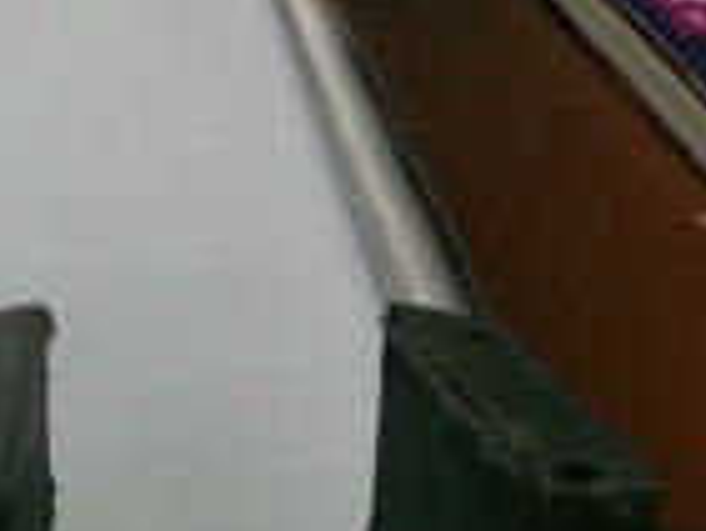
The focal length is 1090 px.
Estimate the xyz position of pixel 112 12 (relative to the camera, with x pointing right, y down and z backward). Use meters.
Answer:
(-0.049, -0.051, -0.217)

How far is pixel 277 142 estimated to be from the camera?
206 mm

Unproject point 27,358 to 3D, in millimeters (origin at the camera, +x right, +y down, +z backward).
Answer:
(-27, 8, -88)

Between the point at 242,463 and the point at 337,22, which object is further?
the point at 337,22

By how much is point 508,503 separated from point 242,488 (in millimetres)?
77

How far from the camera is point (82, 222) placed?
0.174 metres

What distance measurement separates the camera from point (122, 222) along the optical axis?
0.582ft

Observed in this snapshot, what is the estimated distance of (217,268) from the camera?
178 millimetres

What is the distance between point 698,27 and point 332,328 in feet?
0.411

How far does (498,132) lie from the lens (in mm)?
221

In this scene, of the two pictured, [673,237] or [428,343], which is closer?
[428,343]

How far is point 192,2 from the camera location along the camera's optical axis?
9.02 inches

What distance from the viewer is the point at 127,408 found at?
0.152m

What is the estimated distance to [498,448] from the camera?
82mm

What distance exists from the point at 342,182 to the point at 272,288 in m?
0.033

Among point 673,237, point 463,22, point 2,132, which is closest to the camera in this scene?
point 2,132

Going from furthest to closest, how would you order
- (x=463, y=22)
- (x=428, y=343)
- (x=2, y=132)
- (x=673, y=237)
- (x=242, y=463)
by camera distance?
1. (x=463, y=22)
2. (x=673, y=237)
3. (x=2, y=132)
4. (x=242, y=463)
5. (x=428, y=343)

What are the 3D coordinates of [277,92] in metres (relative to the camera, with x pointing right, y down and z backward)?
(-0.015, -0.034, -0.216)

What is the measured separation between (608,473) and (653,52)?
0.588ft

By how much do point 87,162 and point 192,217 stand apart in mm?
21

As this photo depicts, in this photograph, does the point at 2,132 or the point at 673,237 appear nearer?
the point at 2,132

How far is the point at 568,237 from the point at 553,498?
134 millimetres

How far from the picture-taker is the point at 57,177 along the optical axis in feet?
0.589
